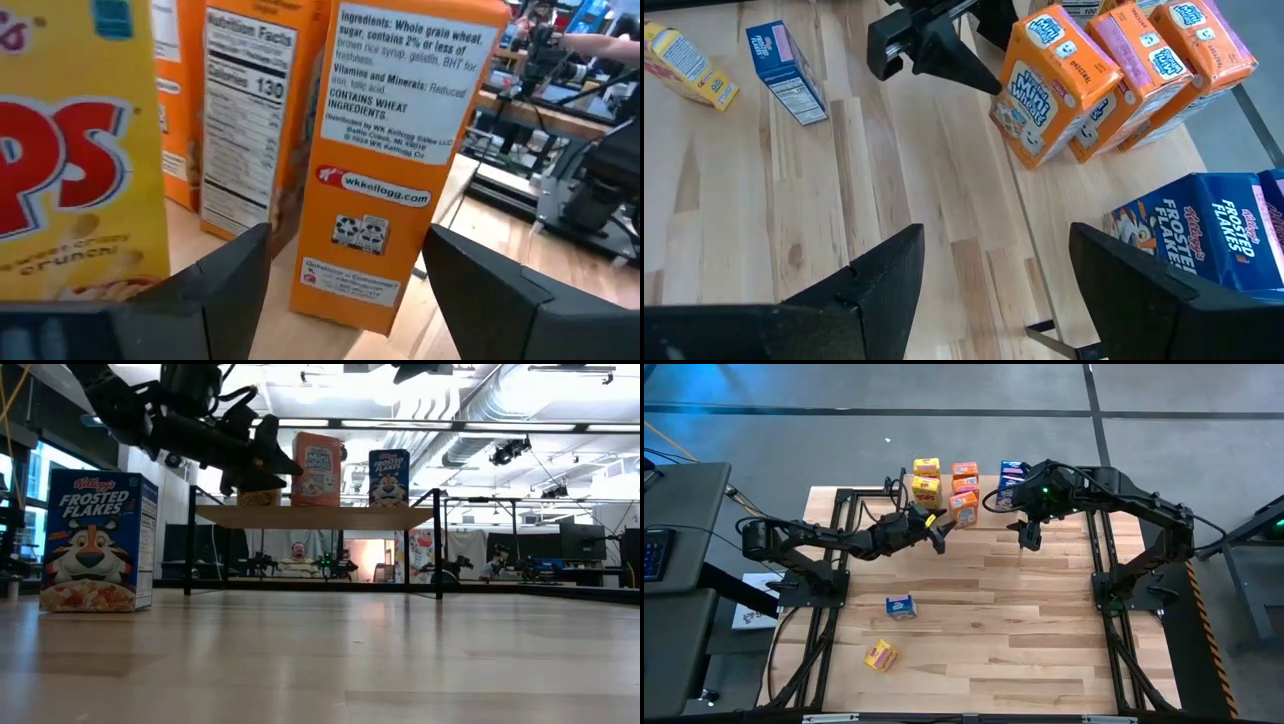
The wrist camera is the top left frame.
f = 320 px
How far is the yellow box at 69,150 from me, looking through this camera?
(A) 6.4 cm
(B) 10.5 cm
(A) 6.4 cm
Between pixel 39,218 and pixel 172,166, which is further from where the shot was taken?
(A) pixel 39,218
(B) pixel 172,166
(B) pixel 172,166
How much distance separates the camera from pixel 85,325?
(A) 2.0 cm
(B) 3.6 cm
(B) 3.6 cm
